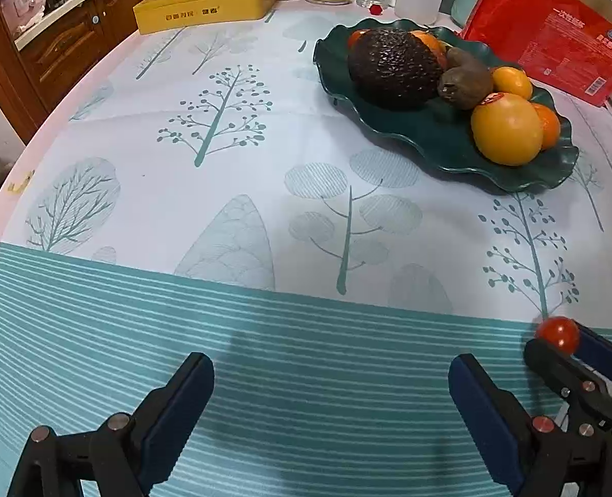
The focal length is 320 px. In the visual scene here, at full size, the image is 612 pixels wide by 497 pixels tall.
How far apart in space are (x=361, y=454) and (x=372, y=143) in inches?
7.13

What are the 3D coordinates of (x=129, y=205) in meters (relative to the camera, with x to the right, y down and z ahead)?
(-0.111, -0.028, 0.174)

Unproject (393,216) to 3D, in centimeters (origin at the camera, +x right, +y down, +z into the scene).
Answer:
(4.9, -1.8, 17.1)

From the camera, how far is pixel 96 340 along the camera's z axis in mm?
135

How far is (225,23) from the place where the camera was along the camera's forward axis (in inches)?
12.10

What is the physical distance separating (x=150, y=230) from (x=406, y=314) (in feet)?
0.48

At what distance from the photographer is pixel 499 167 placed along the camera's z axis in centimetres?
18.0

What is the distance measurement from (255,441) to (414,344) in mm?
86

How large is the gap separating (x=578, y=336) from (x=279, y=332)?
0.514ft

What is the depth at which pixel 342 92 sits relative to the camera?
0.19m

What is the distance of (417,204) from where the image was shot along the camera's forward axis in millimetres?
175

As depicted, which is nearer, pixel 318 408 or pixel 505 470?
pixel 505 470

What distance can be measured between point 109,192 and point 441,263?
0.21 meters

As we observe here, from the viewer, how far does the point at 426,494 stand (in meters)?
0.10

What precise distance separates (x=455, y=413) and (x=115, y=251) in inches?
7.91

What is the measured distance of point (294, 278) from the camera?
0.15m

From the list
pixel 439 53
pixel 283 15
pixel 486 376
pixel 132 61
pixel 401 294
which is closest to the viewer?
pixel 486 376

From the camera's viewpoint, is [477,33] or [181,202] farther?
[477,33]

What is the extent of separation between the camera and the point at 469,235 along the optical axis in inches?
6.56

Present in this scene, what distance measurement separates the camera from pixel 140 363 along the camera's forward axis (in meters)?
0.13

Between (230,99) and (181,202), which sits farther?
(230,99)

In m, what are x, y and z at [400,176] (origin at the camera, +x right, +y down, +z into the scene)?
(0.058, -0.046, 0.185)

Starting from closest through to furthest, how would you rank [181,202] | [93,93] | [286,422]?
[286,422], [181,202], [93,93]
